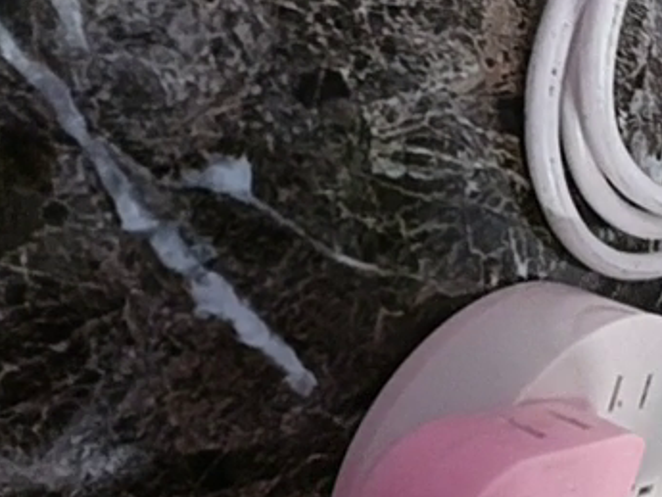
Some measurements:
Between the point at (41, 139) and the point at (288, 388), the object deeper in the scene is the point at (288, 388).
The range from the camera to the point at (129, 334) is 0.098 m.
A string stretched from the point at (129, 334) to the point at (288, 388) would measure 0.031 m.
The point at (340, 189) has a depth from the camera of 0.113 m.
The distance from the camera to the point at (519, 231) is 0.138 m.
For the point at (661, 302) versus the point at (421, 18), the deeper object is the point at (661, 302).
The vector from the point at (421, 18) to the point at (41, 139) has a length of 0.069 m.
